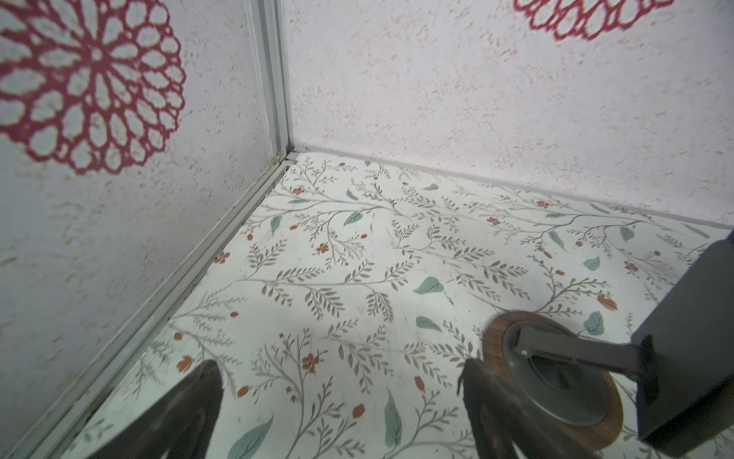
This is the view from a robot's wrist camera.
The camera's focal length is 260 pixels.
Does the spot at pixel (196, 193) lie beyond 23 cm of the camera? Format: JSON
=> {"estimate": true}
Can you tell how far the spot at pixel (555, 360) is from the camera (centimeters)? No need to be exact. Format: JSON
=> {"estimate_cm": 18}
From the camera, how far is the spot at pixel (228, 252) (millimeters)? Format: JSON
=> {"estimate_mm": 277}
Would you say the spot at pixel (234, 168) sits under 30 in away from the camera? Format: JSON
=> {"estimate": true}
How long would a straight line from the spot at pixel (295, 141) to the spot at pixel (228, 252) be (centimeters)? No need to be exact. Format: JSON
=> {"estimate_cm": 28}
